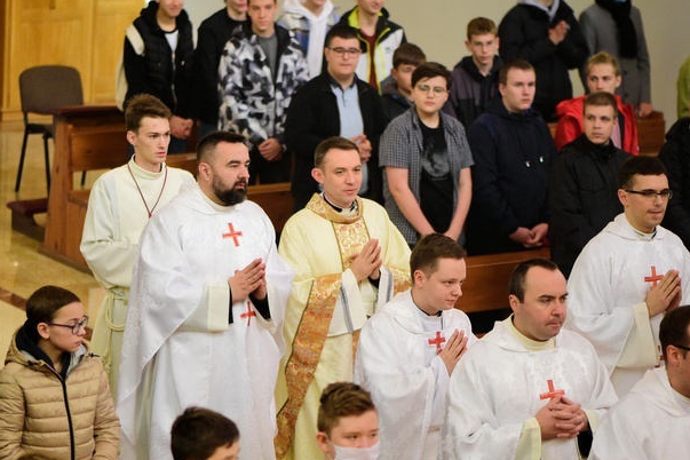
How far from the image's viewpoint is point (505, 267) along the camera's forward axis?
12377 millimetres

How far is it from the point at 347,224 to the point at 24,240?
23.2 ft

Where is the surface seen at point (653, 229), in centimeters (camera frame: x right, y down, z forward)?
(149, 0, 1081)

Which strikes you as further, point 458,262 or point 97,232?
point 97,232

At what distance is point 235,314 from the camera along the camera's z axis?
32.6 feet

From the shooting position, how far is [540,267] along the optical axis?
8.55 m

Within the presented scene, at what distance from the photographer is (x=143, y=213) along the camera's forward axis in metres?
11.0

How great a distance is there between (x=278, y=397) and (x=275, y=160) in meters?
4.22

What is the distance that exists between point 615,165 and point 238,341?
3246mm

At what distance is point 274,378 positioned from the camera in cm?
1033

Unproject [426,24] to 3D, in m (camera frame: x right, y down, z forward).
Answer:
(0.87, -2.20, 23.99)

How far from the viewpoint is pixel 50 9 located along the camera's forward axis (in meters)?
25.0

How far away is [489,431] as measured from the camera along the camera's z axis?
8511 mm

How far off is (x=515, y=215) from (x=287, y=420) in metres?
2.85

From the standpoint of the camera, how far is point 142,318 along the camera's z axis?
979 centimetres

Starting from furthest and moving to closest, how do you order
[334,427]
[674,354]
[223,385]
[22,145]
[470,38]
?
[22,145]
[470,38]
[223,385]
[674,354]
[334,427]

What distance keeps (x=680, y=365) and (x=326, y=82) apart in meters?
5.16

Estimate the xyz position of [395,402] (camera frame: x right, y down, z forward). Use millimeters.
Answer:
(210, 720, 9340)

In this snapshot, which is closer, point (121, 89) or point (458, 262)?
point (458, 262)

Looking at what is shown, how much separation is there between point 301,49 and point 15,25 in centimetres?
1008

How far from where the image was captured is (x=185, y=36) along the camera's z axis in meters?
16.2

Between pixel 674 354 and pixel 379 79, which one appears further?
pixel 379 79

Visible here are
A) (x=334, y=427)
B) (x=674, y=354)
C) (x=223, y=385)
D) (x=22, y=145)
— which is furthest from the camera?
(x=22, y=145)
